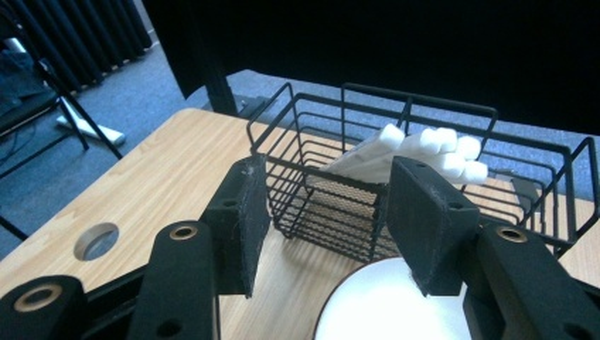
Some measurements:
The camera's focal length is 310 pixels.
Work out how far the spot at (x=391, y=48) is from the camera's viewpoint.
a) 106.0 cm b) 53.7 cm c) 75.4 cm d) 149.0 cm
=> a
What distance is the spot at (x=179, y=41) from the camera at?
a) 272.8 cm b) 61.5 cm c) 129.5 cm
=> c
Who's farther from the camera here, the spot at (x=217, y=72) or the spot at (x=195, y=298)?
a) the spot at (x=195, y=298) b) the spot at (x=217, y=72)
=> b
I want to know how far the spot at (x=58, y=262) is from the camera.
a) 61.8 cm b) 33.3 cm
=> b
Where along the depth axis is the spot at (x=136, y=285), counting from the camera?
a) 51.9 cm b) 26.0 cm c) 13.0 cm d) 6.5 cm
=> d
